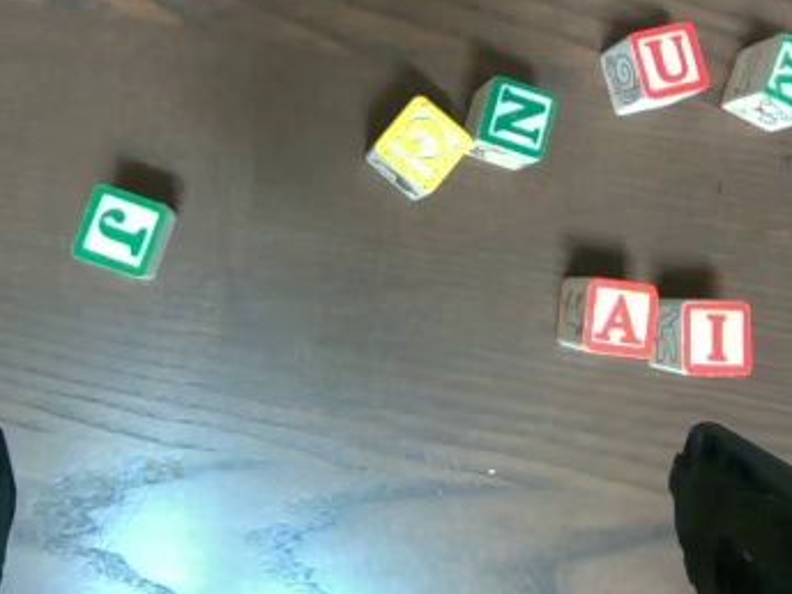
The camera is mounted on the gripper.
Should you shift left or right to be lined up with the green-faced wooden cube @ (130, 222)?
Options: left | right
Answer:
left
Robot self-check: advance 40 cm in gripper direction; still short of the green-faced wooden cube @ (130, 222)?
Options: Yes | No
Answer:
No
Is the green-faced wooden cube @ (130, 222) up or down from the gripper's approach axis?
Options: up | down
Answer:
down
